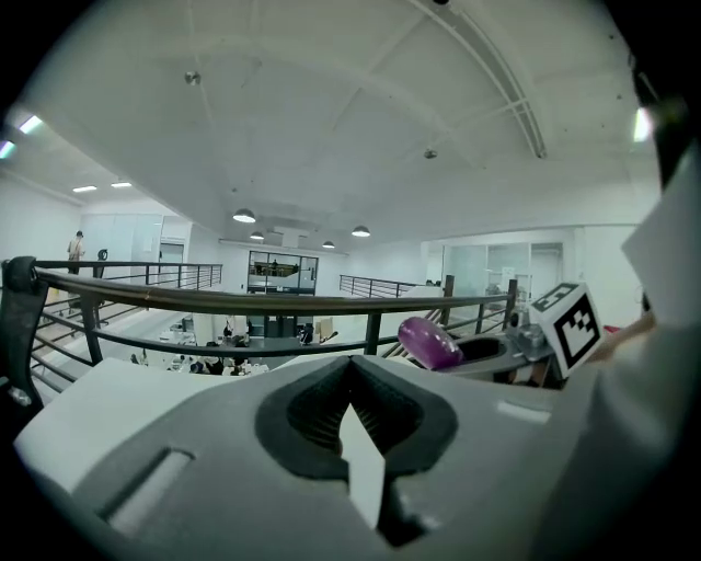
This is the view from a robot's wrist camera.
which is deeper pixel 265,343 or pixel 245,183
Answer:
Pixel 265,343.
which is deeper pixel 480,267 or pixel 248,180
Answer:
Pixel 480,267.
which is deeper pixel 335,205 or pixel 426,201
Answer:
Pixel 335,205.
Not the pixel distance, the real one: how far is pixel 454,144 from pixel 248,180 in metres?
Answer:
Approximately 5.04 m.
